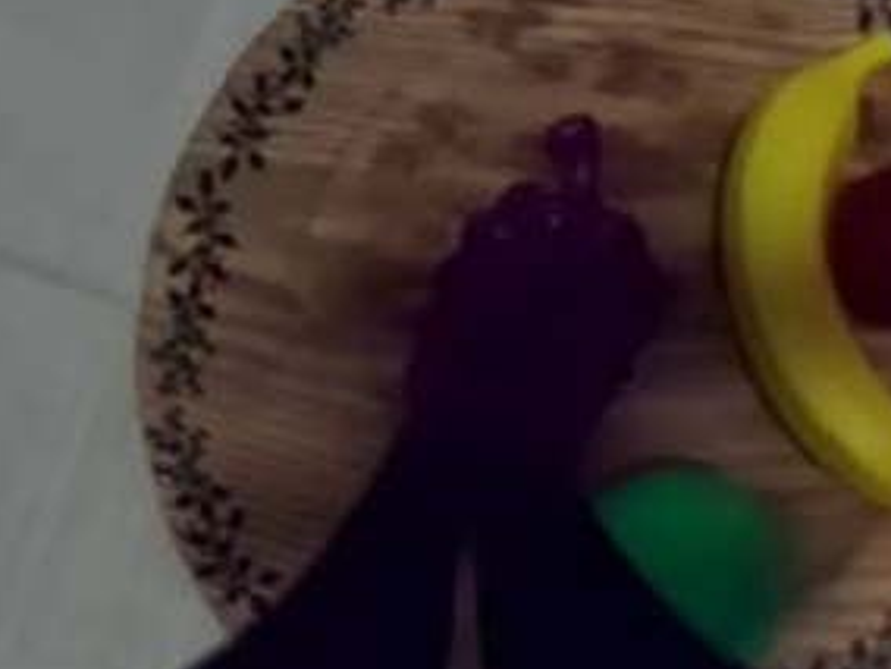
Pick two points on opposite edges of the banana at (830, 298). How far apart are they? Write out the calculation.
Physical size ≈ 12.3 cm
Edges: (800, 74), (856, 488)
Size in the image = √((856 − 800)² + (488 − 74)²) = 418 px
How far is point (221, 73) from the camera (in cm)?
42.7
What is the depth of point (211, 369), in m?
0.388
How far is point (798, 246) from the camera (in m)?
0.339
